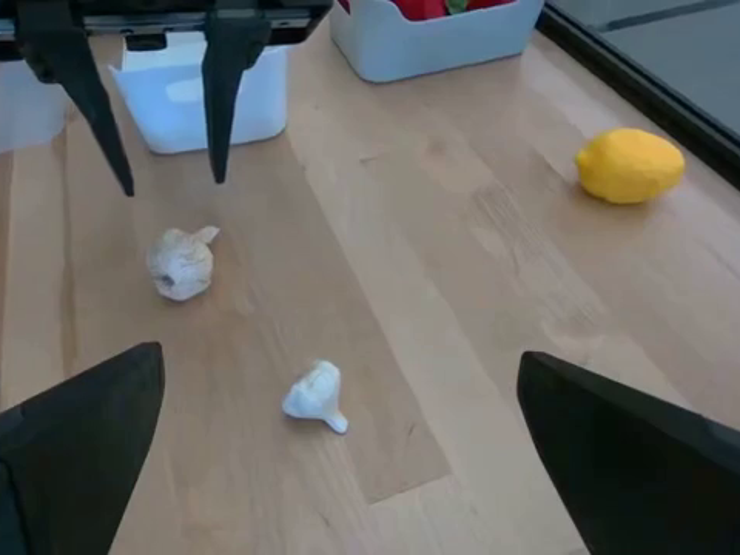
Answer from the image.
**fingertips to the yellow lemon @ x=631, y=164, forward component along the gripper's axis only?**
0.25 m

